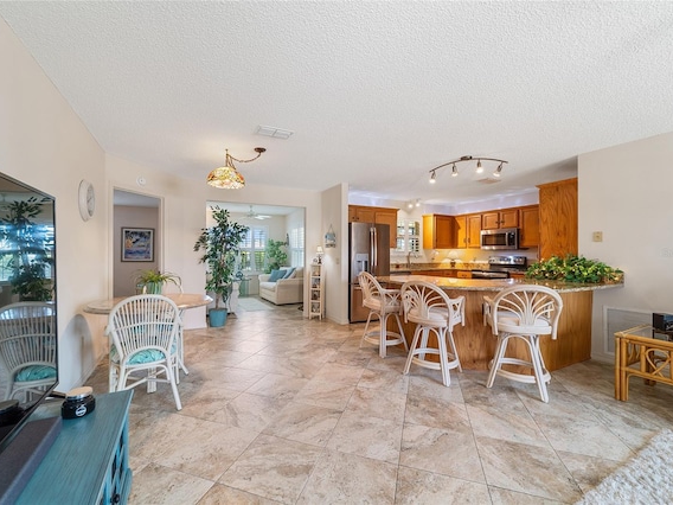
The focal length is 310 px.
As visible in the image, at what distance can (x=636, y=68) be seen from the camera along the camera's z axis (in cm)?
215

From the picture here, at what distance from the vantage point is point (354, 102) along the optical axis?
8.27 ft

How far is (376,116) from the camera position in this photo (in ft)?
9.17

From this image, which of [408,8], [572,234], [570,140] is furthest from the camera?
[572,234]

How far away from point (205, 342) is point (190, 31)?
3.79 m

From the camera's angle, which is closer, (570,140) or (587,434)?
(587,434)

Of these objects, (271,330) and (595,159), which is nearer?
(595,159)

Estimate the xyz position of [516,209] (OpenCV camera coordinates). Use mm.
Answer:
(3588, -871, 6343)

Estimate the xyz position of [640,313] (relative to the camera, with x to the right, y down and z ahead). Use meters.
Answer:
(3.24, 0.65, 3.42)

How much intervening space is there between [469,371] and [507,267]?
12.9 ft

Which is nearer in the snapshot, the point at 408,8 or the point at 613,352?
the point at 408,8

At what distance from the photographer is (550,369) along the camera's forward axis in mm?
3385

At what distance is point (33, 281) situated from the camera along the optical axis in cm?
123

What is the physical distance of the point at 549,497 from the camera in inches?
64.1

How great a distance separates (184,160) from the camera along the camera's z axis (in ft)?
13.3

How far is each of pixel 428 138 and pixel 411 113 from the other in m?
0.68

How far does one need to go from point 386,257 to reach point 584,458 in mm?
4253

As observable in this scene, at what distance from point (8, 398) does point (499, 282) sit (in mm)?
4024

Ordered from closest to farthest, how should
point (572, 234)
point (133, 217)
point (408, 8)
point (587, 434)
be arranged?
point (408, 8) < point (587, 434) < point (572, 234) < point (133, 217)

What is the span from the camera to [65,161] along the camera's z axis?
2.50m

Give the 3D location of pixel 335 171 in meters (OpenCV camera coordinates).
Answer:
(-0.02, -1.23, 4.66)

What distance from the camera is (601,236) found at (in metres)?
3.73

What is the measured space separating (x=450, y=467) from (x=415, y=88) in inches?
99.6
